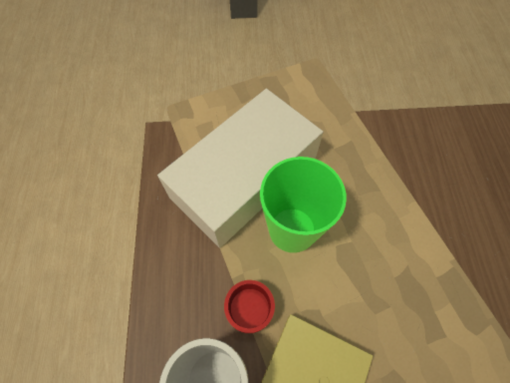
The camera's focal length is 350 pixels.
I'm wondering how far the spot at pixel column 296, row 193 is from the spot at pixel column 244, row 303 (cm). ~13.6 centimetres
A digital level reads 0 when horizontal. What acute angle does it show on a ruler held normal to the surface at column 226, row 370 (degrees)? ~90°
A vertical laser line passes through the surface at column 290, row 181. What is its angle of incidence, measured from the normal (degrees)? ~83°
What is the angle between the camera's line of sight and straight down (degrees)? ~26°
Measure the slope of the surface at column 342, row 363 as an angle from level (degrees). ~0°
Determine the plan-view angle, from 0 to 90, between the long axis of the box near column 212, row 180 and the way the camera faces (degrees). ~45°
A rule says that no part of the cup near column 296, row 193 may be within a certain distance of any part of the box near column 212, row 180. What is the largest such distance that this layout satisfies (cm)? ~1.0 centimetres
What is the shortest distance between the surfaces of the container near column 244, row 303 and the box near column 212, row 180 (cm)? ~5.2 centimetres
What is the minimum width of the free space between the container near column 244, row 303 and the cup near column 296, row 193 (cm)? ~4.7 centimetres
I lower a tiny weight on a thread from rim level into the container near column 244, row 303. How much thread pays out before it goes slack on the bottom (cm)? ~2.5 centimetres
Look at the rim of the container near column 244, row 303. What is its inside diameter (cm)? ~4.4 centimetres
